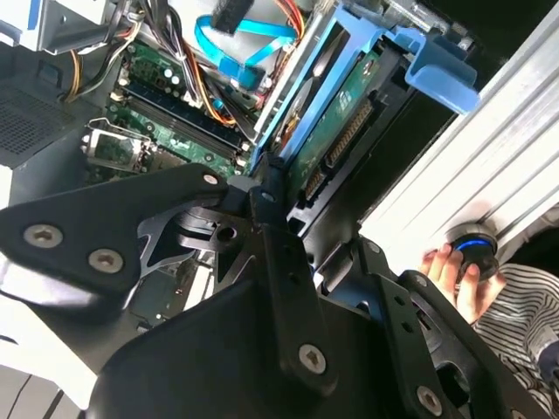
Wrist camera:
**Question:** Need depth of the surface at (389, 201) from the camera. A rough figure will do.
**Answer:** 46 centimeters.

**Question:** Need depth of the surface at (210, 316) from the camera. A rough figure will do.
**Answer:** 7 centimeters.

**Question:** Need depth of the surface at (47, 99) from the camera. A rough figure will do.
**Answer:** 37 centimeters.

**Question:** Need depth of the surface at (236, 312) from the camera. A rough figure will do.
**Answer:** 7 centimeters.

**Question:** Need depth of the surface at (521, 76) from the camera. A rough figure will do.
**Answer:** 36 centimeters.

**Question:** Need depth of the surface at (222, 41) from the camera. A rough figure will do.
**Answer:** 36 centimeters.

